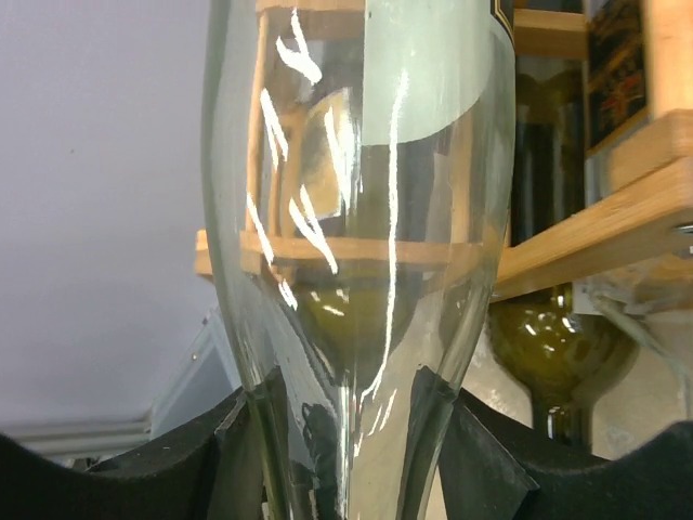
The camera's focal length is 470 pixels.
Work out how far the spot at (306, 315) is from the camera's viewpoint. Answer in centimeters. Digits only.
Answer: 9.6
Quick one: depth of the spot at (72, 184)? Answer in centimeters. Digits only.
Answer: 42.0
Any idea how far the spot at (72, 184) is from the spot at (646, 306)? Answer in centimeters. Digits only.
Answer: 44.3
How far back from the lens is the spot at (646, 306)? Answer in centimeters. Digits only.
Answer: 14.8
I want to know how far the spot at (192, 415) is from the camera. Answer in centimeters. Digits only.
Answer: 59.8
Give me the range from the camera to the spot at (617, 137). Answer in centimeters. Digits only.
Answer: 15.6
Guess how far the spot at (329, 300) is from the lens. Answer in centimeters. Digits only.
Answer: 9.6
